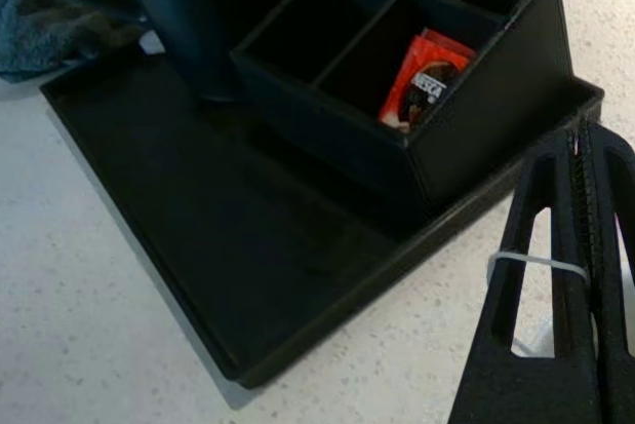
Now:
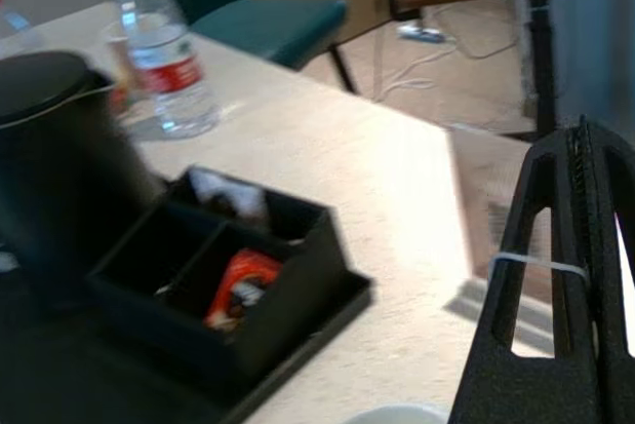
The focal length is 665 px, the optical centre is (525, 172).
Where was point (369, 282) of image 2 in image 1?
[596, 95]
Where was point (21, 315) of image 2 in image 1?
[168, 105]
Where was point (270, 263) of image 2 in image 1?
[459, 49]
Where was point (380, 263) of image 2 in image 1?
[605, 74]
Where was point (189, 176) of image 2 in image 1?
out of view
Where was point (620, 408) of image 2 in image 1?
on the gripper
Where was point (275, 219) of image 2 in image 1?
out of view
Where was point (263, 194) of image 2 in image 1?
out of view
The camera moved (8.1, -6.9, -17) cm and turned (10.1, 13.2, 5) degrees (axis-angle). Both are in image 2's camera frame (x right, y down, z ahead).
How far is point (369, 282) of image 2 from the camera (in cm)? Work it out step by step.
In image 1: (596, 95)
Lens distortion: small
Corrected for the turn = (596, 95) rotated by (-10.1, -13.2, -5) degrees = (440, 214)
Shift in x = 440 - 369 = 71 px
Pixels from centre = 440 - 525 = -85 px
Depth = (focal length * move right - pixels from centre * move ahead) / shift = (665 * 8.1 - (-85) * (-17)) / 71 = (5386.5 - 1445) / 71 = 3941.5 / 71 = 55.5 cm
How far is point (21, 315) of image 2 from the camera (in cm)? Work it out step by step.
In image 1: (168, 105)
Lens distortion: too large to triangulate
Depth by eye ≈ 58.3 cm
